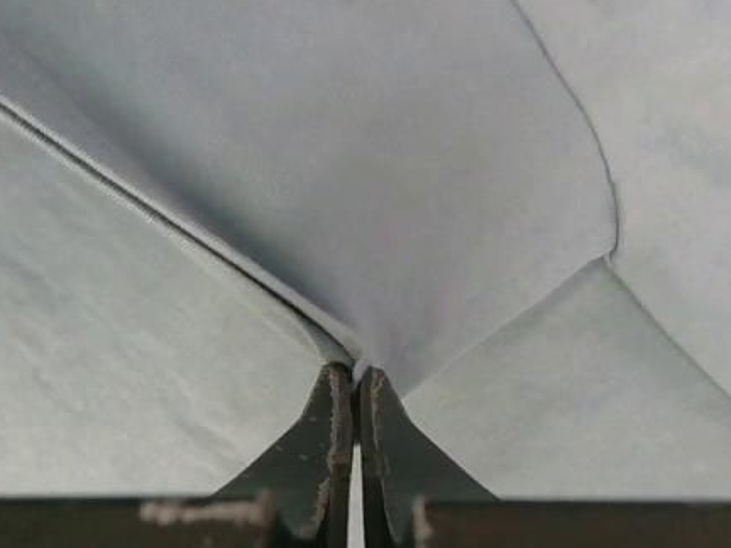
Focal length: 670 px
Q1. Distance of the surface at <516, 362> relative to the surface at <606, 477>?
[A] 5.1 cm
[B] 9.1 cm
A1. [A]

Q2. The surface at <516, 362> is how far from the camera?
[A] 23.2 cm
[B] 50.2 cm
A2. [A]

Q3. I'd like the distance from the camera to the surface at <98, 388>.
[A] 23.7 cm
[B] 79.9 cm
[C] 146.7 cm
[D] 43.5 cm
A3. [A]

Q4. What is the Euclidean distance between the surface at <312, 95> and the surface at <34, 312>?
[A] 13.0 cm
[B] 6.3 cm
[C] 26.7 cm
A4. [A]

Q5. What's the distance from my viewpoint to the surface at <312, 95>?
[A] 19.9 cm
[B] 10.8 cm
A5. [A]

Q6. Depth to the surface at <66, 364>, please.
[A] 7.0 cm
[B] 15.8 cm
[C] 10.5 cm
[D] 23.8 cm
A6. [D]

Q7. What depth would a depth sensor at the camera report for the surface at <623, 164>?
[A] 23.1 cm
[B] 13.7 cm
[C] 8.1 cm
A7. [A]

